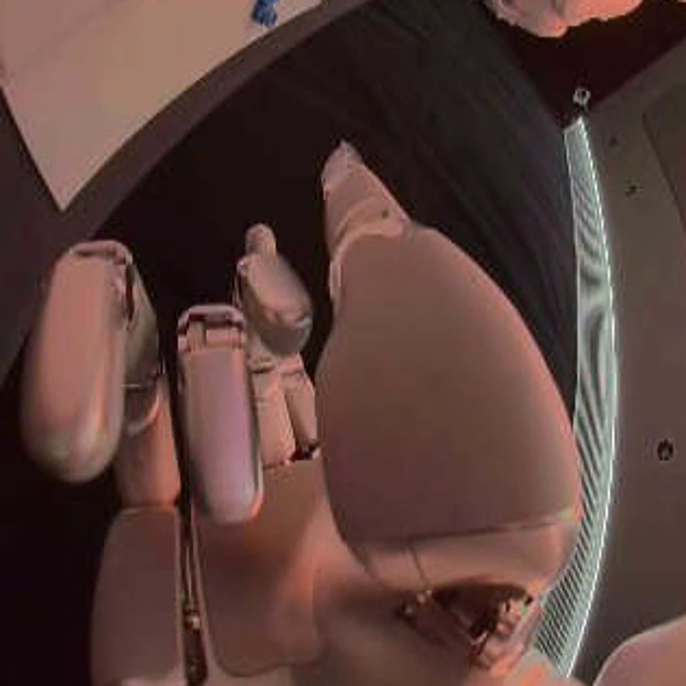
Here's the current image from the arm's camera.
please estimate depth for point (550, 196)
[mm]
1361 mm, roughly.

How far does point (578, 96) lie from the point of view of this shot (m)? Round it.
Close to 1.73 m.

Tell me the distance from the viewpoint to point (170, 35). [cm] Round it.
Estimated at 14 cm.

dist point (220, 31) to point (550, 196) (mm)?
Roughly 1832 mm.

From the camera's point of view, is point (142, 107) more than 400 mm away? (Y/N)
N

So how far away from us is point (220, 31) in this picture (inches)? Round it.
Close to 7 in.

